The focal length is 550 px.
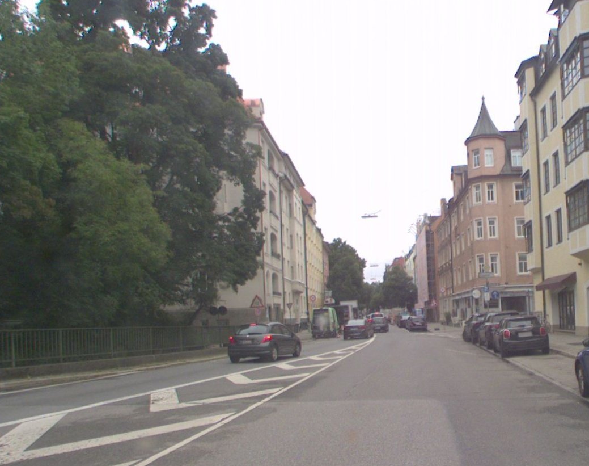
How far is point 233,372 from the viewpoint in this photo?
17.0 m

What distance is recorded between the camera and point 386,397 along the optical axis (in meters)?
9.95

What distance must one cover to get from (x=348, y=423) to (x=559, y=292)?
2618cm

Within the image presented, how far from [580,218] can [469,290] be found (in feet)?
107

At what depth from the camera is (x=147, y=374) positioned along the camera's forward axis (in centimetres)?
1777

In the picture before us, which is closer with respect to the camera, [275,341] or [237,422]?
[237,422]

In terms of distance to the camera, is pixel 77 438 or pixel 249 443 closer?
pixel 249 443

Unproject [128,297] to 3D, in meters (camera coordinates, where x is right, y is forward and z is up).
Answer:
(-7.69, 29.03, -3.27)

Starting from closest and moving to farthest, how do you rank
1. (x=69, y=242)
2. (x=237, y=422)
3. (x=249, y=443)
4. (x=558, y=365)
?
(x=249, y=443), (x=237, y=422), (x=558, y=365), (x=69, y=242)

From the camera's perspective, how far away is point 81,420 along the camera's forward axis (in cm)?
954

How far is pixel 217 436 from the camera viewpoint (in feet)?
24.2

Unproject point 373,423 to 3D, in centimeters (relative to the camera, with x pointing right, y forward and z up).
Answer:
(114, 766, -272)

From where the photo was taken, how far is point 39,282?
926 inches

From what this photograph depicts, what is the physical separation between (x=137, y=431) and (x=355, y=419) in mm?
3068

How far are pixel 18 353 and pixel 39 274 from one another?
315cm

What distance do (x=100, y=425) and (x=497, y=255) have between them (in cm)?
4547

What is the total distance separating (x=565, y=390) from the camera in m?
9.63

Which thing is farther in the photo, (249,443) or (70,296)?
(70,296)

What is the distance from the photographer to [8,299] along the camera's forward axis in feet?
78.2

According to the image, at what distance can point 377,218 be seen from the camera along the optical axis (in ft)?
152

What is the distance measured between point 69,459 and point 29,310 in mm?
19253

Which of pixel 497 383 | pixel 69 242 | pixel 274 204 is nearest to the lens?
pixel 497 383

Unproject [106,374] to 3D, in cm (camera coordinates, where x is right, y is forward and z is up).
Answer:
(-550, 1796, -434)
